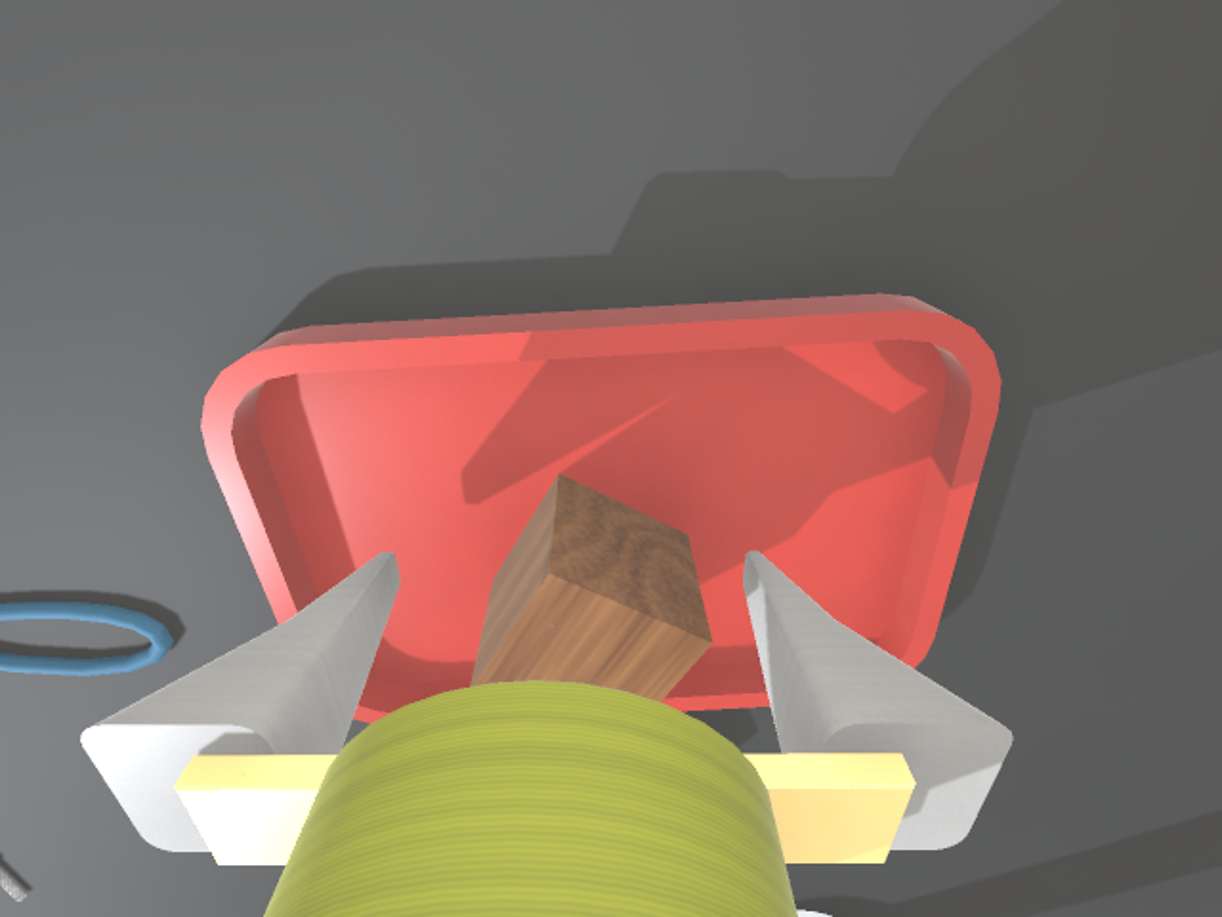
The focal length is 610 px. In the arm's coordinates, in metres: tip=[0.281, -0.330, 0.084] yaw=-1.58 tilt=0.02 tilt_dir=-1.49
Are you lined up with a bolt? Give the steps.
Bolt: pixel (10, 887)
Going straight down, the gripper lands at: (573, 528)
Error right in the picture ~ -0.235 m
Error up in the picture ~ -0.175 m
Picture right, in the arm's axes = (cos(yaw), sin(yaw)) = (cos(-1.58), sin(-1.58)) = (-0.009, -1.000)
Picture up, in the arm's axes = (-sin(yaw), cos(yaw)) = (1.000, -0.009)
Move = error right * picture right + error up * picture up = -0.235 * (-0.009, -1.000) + (-0.175) * (1.000, -0.009) = (-0.173, 0.237) m
New position = tip + move = (0.281, -0.330) + (-0.173, 0.237) = (0.108, -0.093) m
Length of the move = sqrt((-0.173)**2 + 0.237**2) = 0.293 m
Lined up (within 0.02 m)? 0.293 >= 0.02, so no
